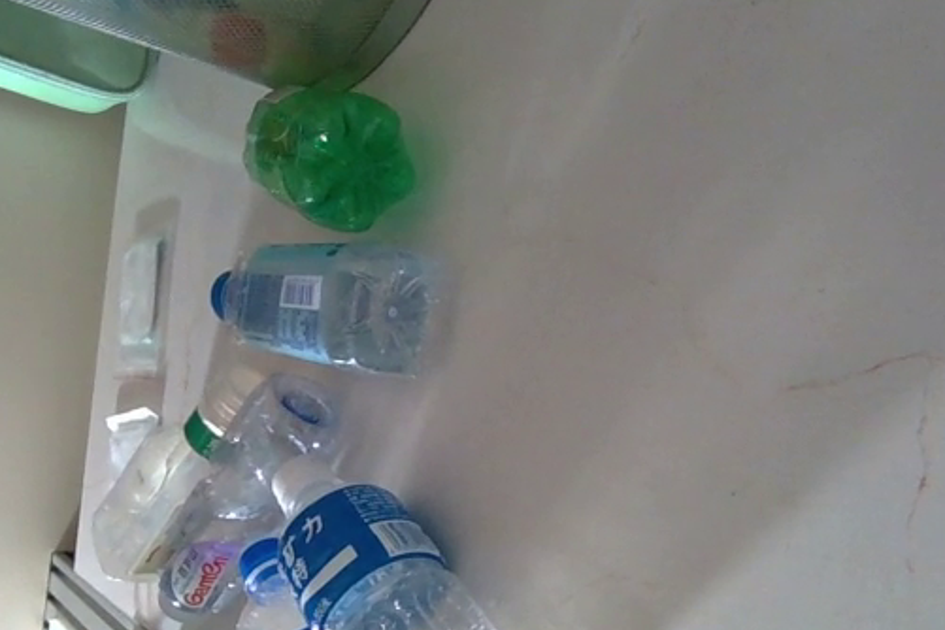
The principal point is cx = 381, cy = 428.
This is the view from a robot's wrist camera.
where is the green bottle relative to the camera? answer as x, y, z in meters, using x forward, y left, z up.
(0.326, 0.025, 0.123)
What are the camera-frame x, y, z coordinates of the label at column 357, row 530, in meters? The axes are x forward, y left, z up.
(0.306, 0.010, -0.042)
